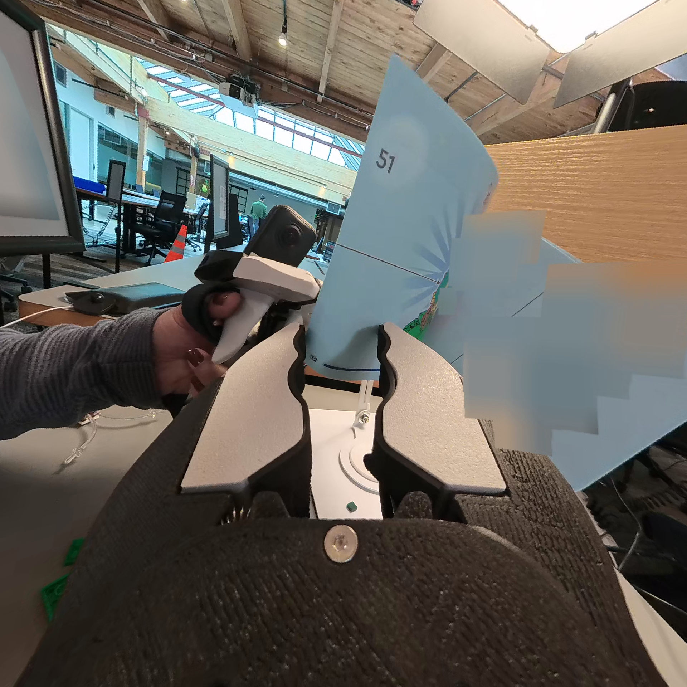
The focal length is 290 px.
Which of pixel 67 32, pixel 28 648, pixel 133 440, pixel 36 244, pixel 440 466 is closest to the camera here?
pixel 440 466

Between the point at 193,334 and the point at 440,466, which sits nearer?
the point at 440,466

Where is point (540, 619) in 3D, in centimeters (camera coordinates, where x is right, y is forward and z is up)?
(2.8, 4.1, -4.0)

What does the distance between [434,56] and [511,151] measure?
14.941 feet

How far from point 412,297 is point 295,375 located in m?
0.069

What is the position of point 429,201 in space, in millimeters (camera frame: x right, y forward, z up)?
(35, 117, 58)

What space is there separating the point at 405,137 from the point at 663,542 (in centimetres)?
182.6

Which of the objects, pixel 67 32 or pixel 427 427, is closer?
pixel 427 427

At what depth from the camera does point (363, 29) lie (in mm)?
3500

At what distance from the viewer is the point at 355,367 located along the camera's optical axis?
137 mm

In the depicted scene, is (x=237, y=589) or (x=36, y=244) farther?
(x=36, y=244)

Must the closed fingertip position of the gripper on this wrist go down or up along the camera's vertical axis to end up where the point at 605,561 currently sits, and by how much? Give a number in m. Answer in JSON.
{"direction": "down", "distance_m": 0.048}

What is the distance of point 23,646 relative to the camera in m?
0.153

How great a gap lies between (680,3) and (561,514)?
0.614 meters

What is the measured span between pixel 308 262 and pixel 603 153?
281.1 cm

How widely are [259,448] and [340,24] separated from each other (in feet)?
17.258

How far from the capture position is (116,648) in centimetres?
3.9

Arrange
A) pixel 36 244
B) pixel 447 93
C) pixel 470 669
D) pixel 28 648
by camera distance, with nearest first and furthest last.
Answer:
pixel 470 669
pixel 28 648
pixel 36 244
pixel 447 93

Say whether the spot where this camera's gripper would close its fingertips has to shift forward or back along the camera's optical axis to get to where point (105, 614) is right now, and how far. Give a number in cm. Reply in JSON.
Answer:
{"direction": "back", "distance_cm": 10.2}

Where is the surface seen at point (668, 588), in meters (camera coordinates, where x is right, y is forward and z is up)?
(1.214, 1.075, -0.914)

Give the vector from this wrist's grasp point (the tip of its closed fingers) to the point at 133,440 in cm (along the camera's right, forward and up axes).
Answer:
(-21.5, 15.2, -10.9)

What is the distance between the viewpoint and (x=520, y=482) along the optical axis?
0.206ft

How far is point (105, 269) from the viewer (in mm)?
3245

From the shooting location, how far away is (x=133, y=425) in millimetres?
312

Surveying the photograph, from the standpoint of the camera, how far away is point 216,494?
0.060 meters

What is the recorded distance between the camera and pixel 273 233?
0.248m

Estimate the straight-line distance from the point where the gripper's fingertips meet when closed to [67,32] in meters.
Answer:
8.333
